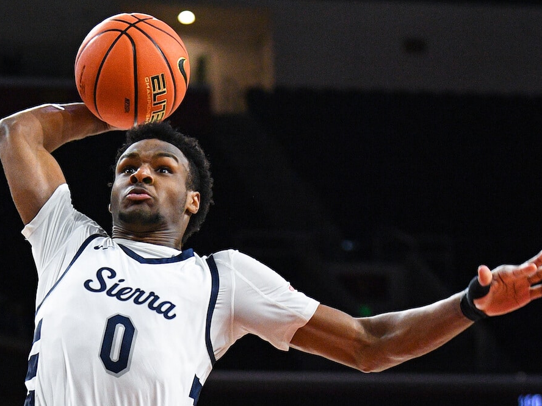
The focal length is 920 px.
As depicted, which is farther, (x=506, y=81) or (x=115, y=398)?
(x=506, y=81)

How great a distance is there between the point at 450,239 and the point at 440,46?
6380mm

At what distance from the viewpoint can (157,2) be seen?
15137 mm

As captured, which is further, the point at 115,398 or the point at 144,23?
the point at 144,23

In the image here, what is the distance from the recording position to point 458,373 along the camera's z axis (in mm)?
8493

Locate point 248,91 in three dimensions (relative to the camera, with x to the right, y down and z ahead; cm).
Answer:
(-35, -172, 1428)

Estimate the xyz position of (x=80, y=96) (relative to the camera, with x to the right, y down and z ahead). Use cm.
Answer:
(-68, -38, 330)

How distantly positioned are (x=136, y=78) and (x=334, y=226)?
9110mm

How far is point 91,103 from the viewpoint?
3.23 metres

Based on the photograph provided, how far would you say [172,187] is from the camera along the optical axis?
2.92 m

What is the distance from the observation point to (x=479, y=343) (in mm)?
9083

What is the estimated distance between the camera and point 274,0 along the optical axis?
15.7 m

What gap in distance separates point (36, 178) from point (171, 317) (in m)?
0.68

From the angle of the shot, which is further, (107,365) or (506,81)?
(506,81)

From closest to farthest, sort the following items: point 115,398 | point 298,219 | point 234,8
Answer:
point 115,398 < point 298,219 < point 234,8

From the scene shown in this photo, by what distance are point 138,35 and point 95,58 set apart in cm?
18

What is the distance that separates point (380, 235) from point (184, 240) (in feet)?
27.2

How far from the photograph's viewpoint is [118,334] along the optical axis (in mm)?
2530

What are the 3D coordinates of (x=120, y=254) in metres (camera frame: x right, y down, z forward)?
(-0.45, 0.15, 2.75)

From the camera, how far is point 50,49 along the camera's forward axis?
13.5 meters

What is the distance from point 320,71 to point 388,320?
13.6 meters

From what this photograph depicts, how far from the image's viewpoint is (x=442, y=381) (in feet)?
27.0

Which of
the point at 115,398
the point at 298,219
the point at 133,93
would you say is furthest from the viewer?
the point at 298,219
